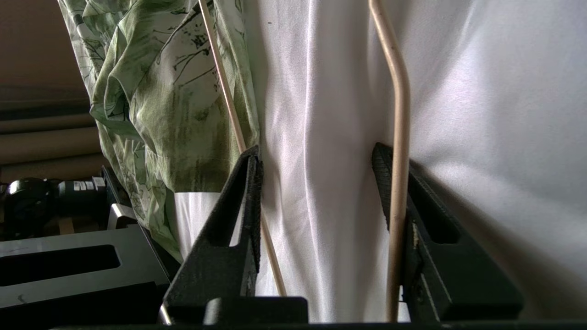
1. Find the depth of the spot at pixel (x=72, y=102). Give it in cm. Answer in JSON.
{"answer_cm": 134.2}
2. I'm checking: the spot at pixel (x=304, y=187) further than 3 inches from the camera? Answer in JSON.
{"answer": true}
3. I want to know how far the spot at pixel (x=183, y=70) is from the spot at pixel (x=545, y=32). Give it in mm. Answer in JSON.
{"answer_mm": 188}
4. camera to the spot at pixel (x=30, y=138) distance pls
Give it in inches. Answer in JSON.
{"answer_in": 48.5}
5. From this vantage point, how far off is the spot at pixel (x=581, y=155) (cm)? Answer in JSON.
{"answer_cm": 6.5}
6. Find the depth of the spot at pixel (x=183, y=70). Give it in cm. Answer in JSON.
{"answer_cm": 19.6}
